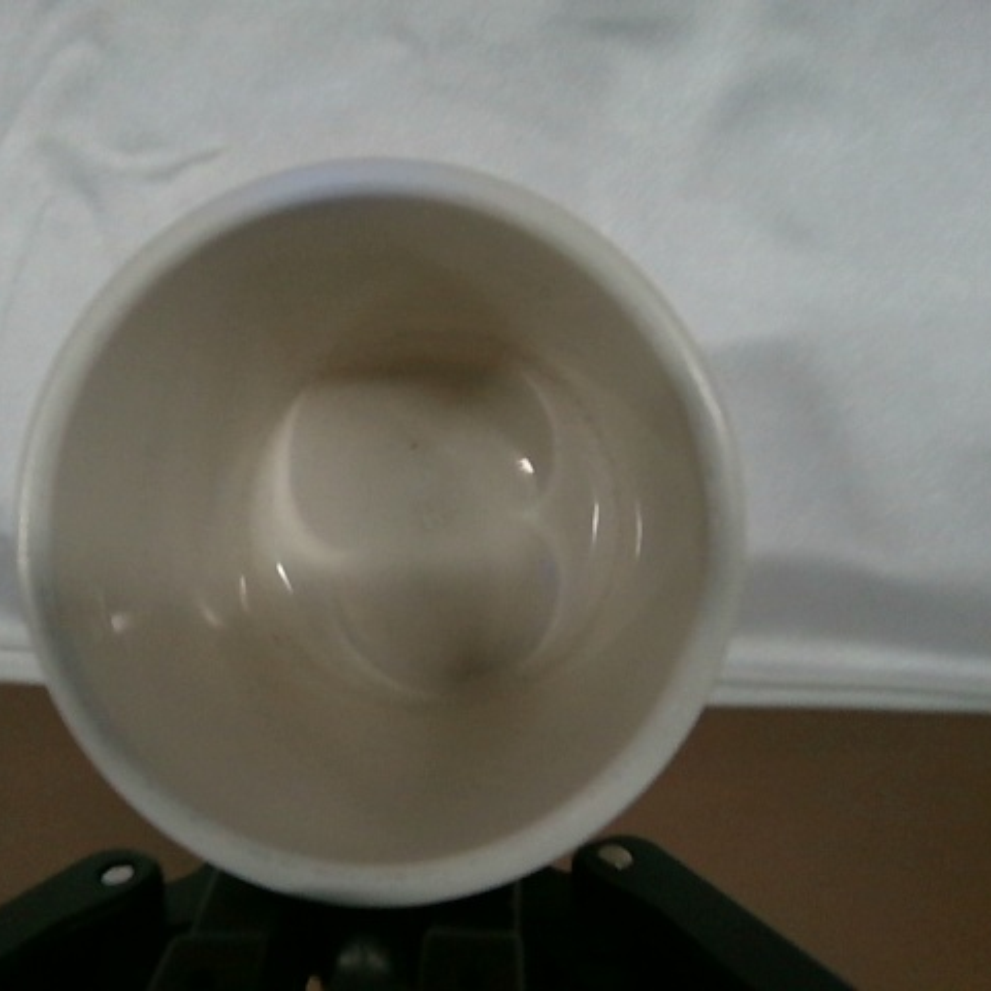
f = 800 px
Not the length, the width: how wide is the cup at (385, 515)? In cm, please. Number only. 10.4
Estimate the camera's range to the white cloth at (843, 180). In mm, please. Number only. 239
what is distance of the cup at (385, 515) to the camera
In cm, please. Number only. 18.2
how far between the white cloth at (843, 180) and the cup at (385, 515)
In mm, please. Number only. 177
